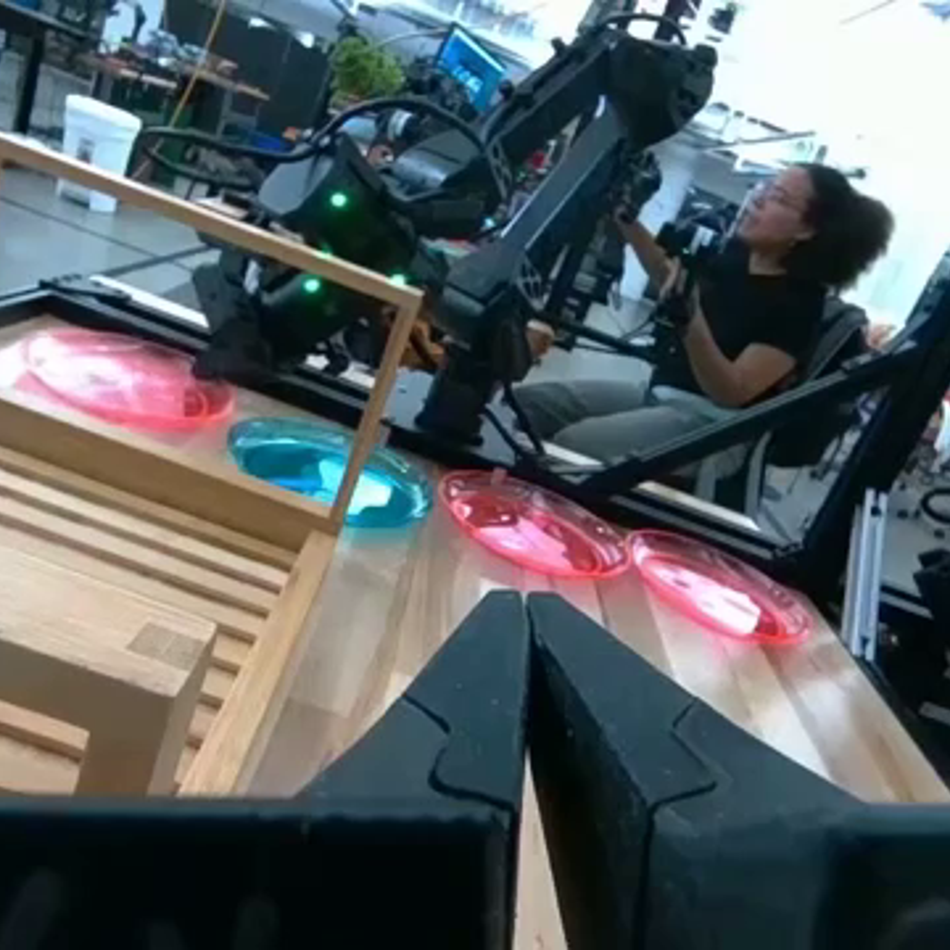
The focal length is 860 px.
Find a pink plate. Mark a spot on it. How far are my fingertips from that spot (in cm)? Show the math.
Where the fingertips would meet: pixel (533, 632), depth ≈ 11.0 cm
Pink plate: pixel (510, 513), depth ≈ 68.8 cm
Forward = object depth - fingertip depth = 68.8 - 11.0 = 57.8 cm
Right of the fingertips ≈ 3.5 cm
Down from the fingertips ≈ 0.6 cm
Straight-line distance = √(forward² + right² + down²) = √(57.8² + 3.5² + 0.6²) = 57.9 cm
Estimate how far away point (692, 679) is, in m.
0.551
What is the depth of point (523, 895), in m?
0.330
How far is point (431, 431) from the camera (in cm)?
75.8
